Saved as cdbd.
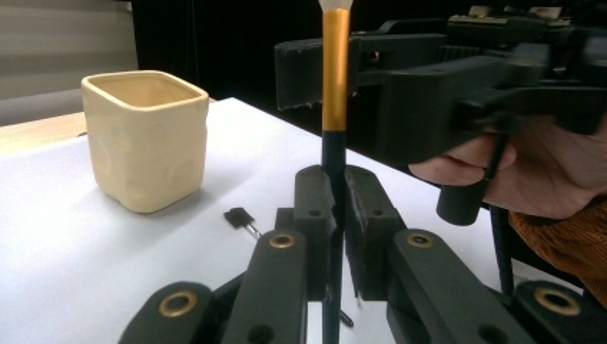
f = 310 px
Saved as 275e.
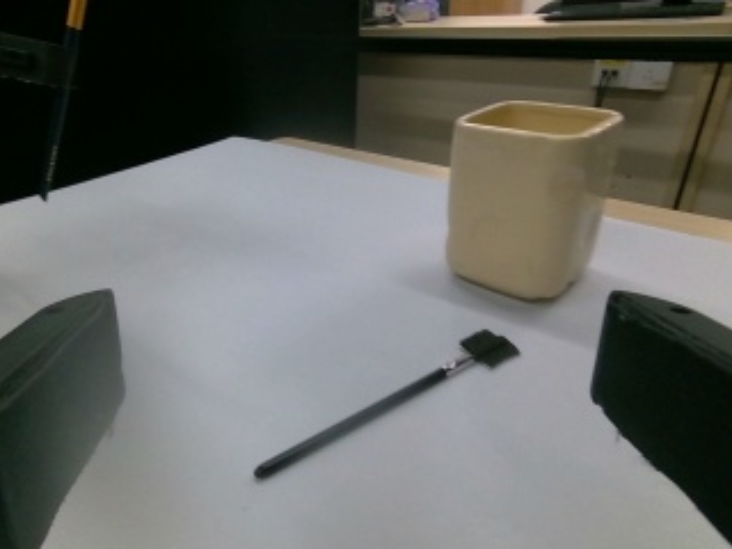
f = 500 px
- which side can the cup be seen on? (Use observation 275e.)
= right
